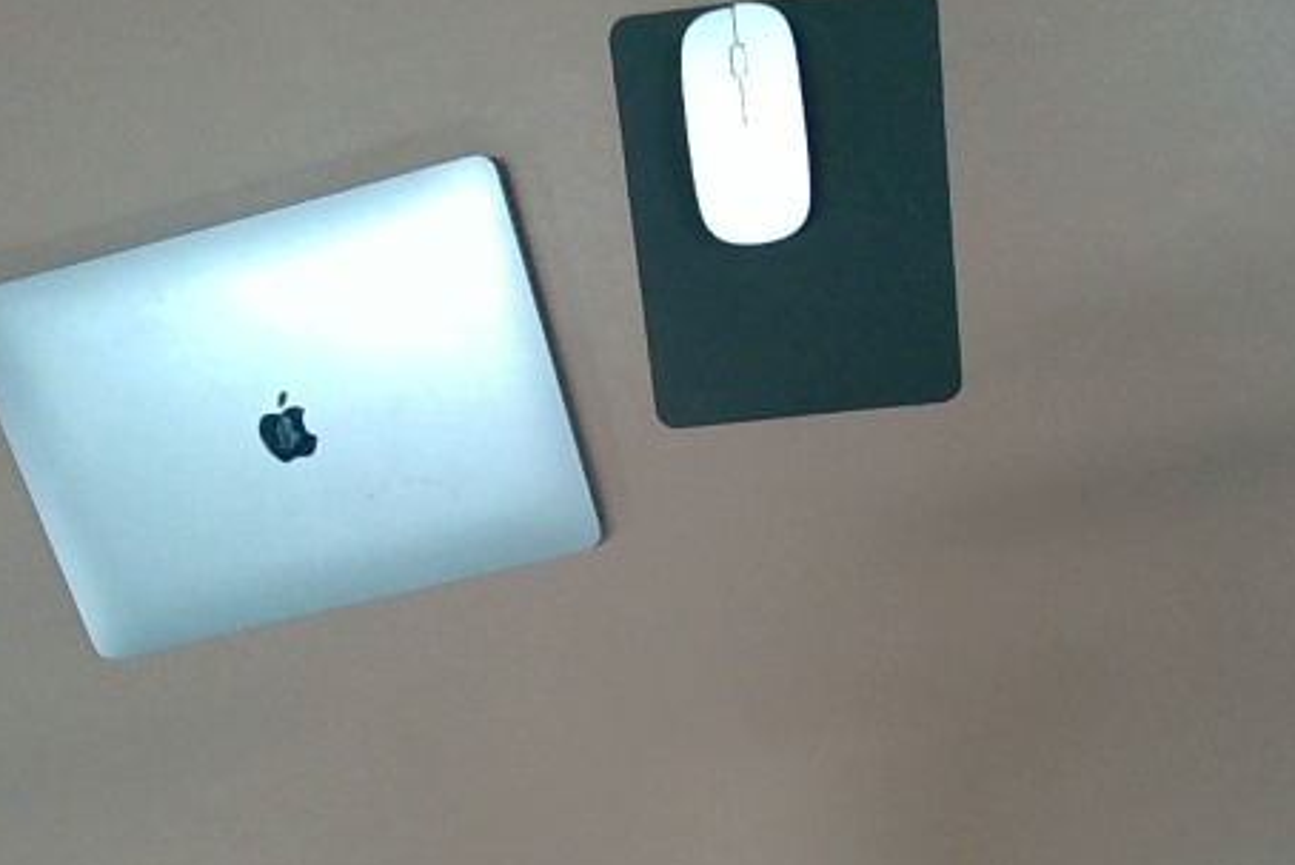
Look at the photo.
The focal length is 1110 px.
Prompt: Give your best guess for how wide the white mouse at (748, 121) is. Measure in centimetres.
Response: Approximately 6.0 cm.

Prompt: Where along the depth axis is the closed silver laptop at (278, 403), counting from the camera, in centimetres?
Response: Roughly 59.7 cm.

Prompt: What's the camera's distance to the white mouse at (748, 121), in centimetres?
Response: It's 54.2 cm away.

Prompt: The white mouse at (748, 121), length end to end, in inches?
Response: About 4.4 in, I think.

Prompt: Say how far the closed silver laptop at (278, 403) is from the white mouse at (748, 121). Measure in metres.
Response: Just about 0.294 m.

